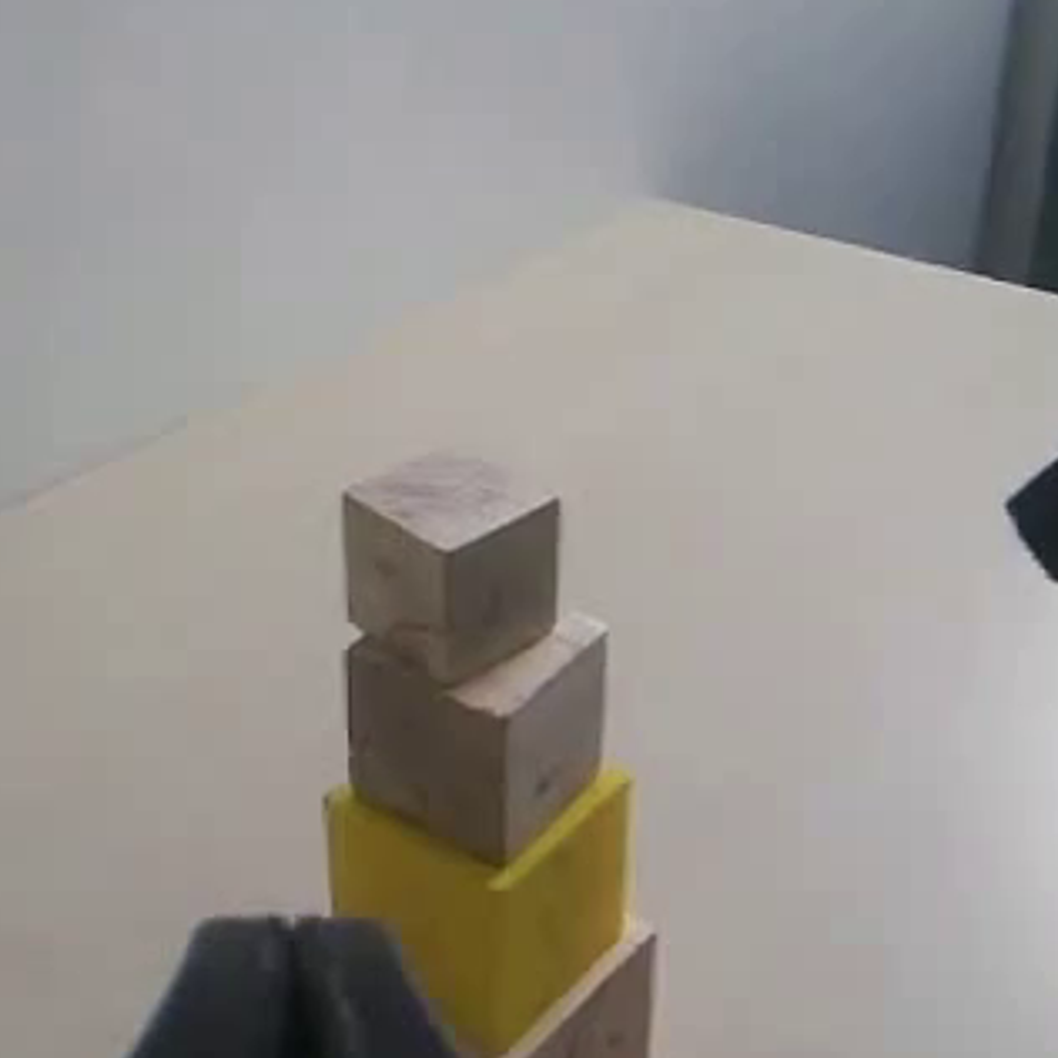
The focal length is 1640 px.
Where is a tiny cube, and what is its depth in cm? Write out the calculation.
Location: (453, 550)
Edges: (450, 457), (450, 681)
Size in the image = 681 - 457 = 224 px
Physical size ≈ 5.6 cm
Depth = focal length × physical size / size in the image = 1640 × 5.6 / 224 = 41.0 cm
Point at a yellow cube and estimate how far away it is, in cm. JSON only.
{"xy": [500, 942], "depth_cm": 42.2}
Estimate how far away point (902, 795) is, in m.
0.636
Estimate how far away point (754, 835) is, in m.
0.623
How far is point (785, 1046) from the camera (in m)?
0.538
